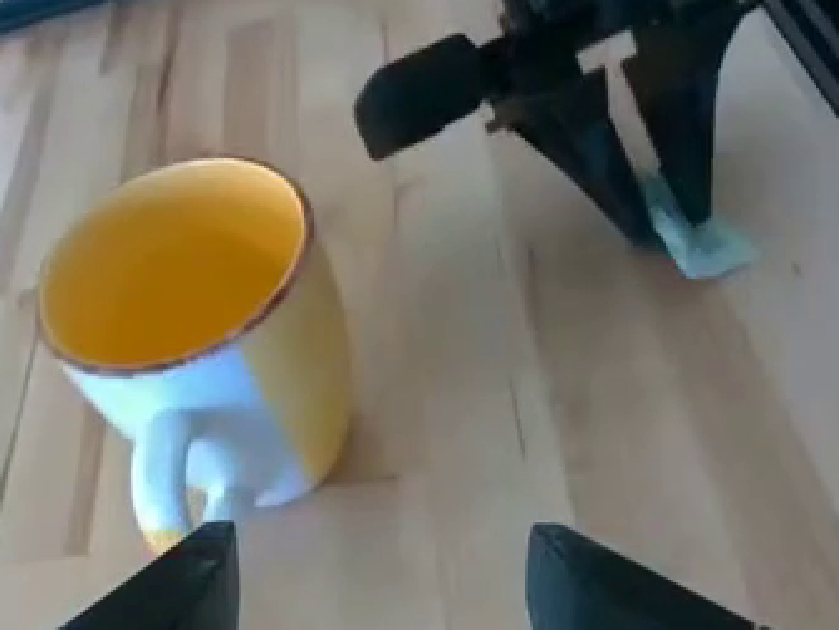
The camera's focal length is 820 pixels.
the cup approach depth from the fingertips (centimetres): 11.7
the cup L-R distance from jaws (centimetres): 3.5 left
